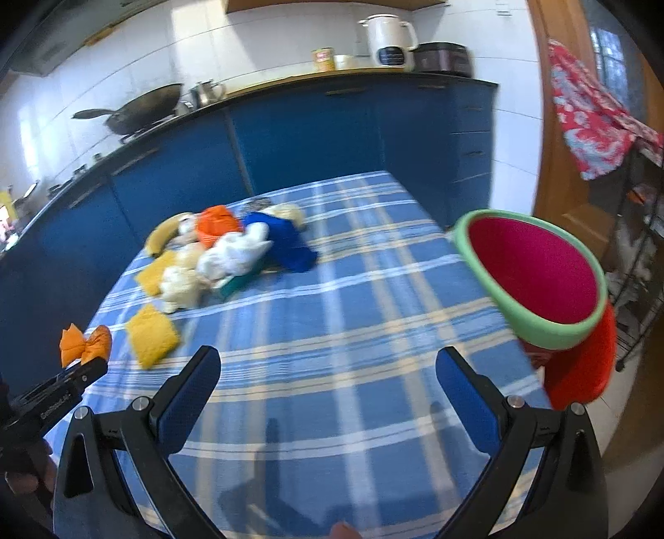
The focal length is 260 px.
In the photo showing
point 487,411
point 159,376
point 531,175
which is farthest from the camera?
point 531,175

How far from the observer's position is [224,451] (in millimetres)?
135

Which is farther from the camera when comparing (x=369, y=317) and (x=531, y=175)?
(x=531, y=175)

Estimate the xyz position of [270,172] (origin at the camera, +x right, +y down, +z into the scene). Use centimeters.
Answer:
(-17.7, -30.0, 69.4)

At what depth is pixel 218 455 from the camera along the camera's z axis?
0.132 metres

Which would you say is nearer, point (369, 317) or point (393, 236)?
point (369, 317)

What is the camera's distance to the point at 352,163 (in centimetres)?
79.1

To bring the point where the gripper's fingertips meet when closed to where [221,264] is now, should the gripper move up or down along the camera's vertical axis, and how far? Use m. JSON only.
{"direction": "up", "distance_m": 0.047}

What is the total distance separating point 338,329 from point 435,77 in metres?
1.037

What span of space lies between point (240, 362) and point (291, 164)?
652mm

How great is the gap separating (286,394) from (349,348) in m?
0.060

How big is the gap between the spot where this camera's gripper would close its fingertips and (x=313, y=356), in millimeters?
70

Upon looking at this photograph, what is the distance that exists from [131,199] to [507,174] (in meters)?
1.636

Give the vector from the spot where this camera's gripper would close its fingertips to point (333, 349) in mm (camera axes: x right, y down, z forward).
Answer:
(1, 23, 65)

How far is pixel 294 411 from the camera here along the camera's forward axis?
0.515ft

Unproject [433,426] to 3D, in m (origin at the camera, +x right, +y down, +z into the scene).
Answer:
(0.065, 0.096, 0.131)

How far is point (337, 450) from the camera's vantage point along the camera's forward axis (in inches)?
5.17

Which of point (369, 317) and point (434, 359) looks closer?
point (434, 359)

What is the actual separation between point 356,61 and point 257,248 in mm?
1075

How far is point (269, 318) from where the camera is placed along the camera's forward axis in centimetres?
23.2

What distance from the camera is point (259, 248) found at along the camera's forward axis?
0.239m

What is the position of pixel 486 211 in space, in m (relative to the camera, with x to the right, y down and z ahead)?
(0.244, -0.099, 0.337)

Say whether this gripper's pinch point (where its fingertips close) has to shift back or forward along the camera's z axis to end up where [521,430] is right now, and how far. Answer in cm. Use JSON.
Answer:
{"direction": "back", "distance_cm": 8.1}

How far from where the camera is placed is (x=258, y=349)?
0.205 meters

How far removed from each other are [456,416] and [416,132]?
96.5 centimetres

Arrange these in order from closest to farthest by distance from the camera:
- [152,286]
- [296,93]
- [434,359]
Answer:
[434,359], [152,286], [296,93]

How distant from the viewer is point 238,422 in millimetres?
154
